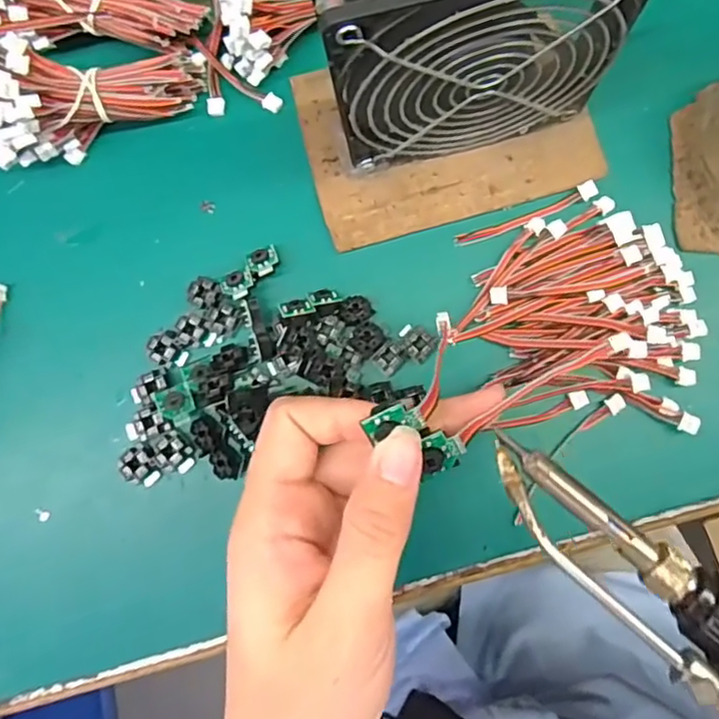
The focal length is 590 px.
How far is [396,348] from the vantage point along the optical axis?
0.924 feet

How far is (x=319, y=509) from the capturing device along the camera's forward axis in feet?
0.636

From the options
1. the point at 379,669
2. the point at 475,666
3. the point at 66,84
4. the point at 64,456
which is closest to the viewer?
the point at 379,669

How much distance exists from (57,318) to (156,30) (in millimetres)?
149

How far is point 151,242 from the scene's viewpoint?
11.75 inches

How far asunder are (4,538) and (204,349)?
0.118 m

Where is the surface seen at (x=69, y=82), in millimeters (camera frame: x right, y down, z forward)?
(-132, -129, 272)

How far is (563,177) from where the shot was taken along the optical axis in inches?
11.06

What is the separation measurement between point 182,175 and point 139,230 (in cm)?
3.4

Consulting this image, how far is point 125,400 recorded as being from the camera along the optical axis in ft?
0.974

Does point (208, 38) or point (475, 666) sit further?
point (475, 666)

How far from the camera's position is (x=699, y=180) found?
27.4 centimetres

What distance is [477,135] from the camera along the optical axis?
0.884 ft

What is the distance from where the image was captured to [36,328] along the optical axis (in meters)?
0.303

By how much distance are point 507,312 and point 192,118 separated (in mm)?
187

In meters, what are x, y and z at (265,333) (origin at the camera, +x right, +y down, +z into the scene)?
(-0.042, -0.014, 0.279)

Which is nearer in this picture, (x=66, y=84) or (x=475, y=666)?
(x=66, y=84)

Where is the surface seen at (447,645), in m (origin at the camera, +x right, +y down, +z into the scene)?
(0.054, 0.163, 0.372)

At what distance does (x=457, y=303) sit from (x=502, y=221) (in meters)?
0.048

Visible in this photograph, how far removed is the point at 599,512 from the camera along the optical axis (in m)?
0.165

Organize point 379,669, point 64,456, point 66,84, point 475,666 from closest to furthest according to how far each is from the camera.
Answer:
point 379,669, point 66,84, point 64,456, point 475,666

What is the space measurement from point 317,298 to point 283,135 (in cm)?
9.0

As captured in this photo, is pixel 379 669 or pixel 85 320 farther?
pixel 85 320
